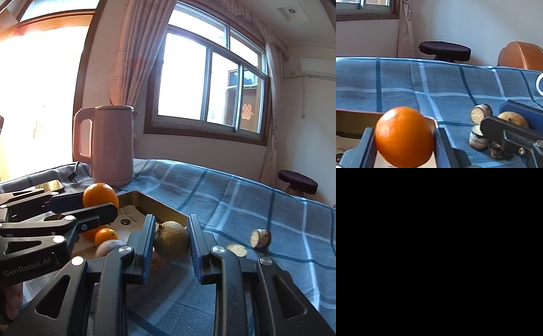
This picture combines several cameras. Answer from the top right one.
I'm checking: pixel (x=407, y=32) further than 1 metre from the camera?
A. Yes
B. No

A

which is nearer, pixel (x=446, y=10) or pixel (x=431, y=165)
A. pixel (x=431, y=165)
B. pixel (x=446, y=10)

A

How far apart are pixel (x=431, y=165) and pixel (x=429, y=69) in real space, point to point?
A. 0.13 metres
B. 0.28 metres
C. 0.03 metres
D. 0.06 metres

B

Depth estimate for pixel (x=429, y=69), please.
A. 0.47 metres
B. 0.23 metres

A

Range to pixel (x=530, y=85)?
A. 0.55 metres
B. 1.03 metres

A

need distance pixel (x=471, y=26) to pixel (x=446, y=10)
A. 0.71 metres
B. 0.40 metres

B

How far does pixel (x=471, y=26) lie from the point of view of this shot?
A. 1.37 metres
B. 0.41 metres
C. 2.51 metres
D. 0.75 metres

C

